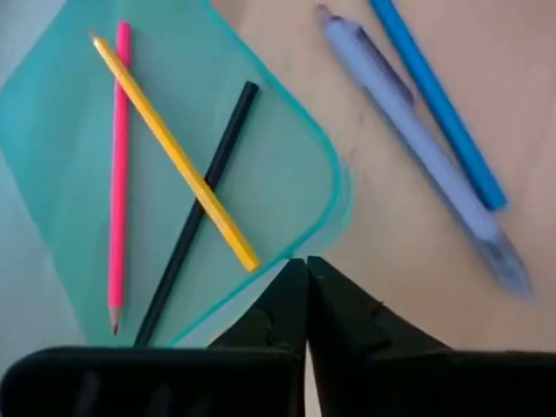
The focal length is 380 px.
The distance separating the lavender-blue pen at (417, 151) and the blue pencil at (437, 104) is roughly 2 cm.
The pink pencil at (118, 174) has a depth from the camera of 20 cm.
The z-distance from the camera to the blue pencil at (437, 104) is 14 cm.
The lavender-blue pen at (417, 151) has a depth from the camera of 14 cm.
Seen from the camera, of pixel (345, 282) and pixel (320, 41) the further one is pixel (320, 41).
The front-to-back separation from pixel (534, 300) back to pixel (305, 247) is 3 cm.
